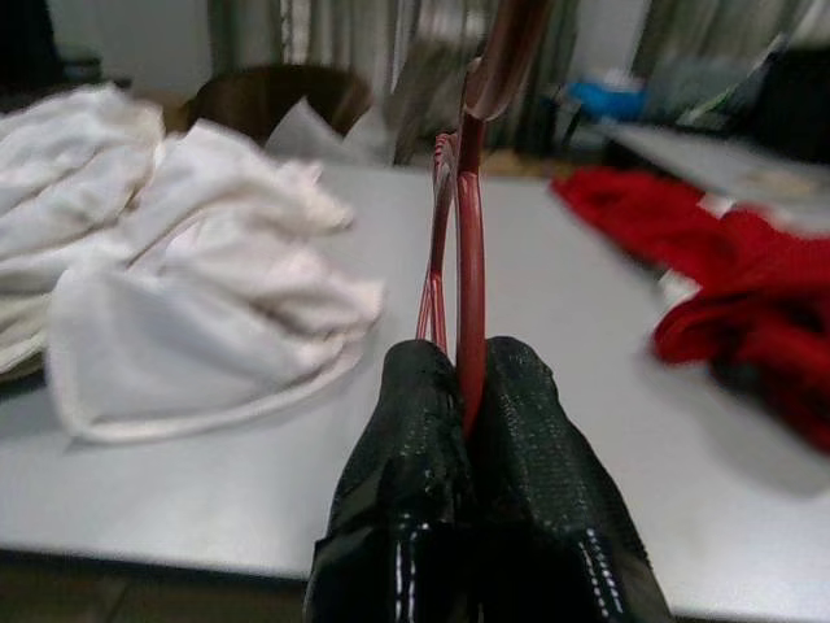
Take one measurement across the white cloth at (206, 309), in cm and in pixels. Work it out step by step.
Actual size ≈ 16.2 cm
Opposite edges: (114, 238), (313, 391)
Size in the image = √((313 − 114)² + (391 − 238)²) = 251 px
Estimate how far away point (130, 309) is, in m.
0.288
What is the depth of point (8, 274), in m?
0.304
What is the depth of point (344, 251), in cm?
52.2
